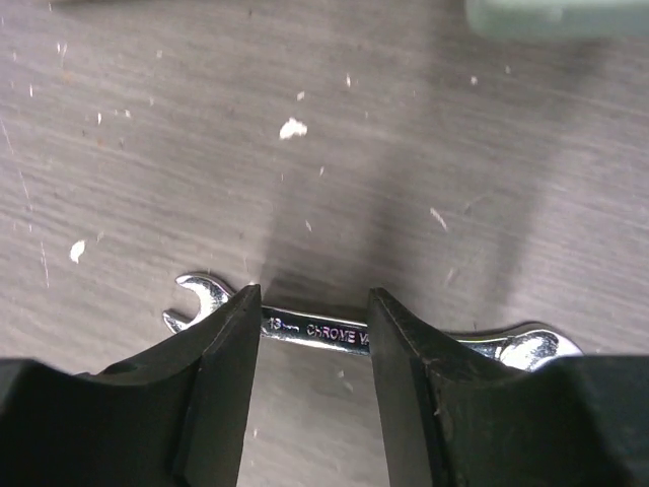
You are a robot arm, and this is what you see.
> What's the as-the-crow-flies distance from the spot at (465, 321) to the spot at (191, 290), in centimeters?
~10.8 centimeters
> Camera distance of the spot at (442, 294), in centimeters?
About 14.7 centimeters.
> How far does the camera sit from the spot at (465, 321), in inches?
5.8 inches or so.
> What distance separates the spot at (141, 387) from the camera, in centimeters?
5.2 centimeters, roughly.
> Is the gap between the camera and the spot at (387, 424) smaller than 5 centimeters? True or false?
false
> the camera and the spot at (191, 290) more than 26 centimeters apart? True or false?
false
